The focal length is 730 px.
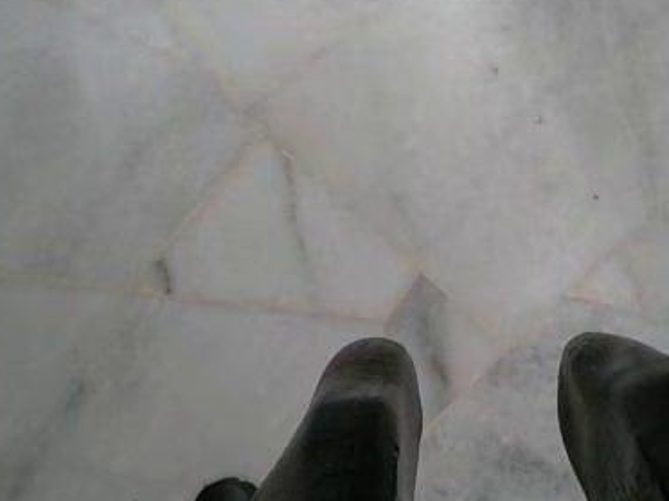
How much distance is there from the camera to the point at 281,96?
70.3 centimetres

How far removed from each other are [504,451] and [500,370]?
2.87 inches

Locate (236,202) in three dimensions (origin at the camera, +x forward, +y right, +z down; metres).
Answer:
(0.685, -0.087, -0.043)

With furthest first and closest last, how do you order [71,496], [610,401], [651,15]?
[651,15]
[71,496]
[610,401]

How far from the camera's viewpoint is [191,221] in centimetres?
68.3

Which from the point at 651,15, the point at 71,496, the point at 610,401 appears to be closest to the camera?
the point at 610,401

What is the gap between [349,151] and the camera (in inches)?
27.17

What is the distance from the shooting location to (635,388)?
7.3 cm

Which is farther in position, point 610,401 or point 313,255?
point 313,255

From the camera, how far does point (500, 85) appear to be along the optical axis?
69.8cm

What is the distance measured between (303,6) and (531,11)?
0.220 meters

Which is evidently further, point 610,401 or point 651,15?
point 651,15

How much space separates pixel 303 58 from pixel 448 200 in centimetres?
19.3

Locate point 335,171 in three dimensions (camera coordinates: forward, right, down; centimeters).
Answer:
(68.7, 0.3, -7.2)

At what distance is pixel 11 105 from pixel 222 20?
20.7 centimetres

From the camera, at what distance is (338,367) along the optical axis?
0.296 ft

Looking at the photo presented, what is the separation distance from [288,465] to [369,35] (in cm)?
68.1

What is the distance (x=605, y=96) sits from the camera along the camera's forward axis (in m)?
0.692

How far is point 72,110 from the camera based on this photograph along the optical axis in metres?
0.708

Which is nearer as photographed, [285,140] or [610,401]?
[610,401]

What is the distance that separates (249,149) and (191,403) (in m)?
0.237

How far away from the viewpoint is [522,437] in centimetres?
63.4

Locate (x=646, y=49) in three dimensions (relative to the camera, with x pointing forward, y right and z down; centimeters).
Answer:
(70.0, 30.6, -19.8)
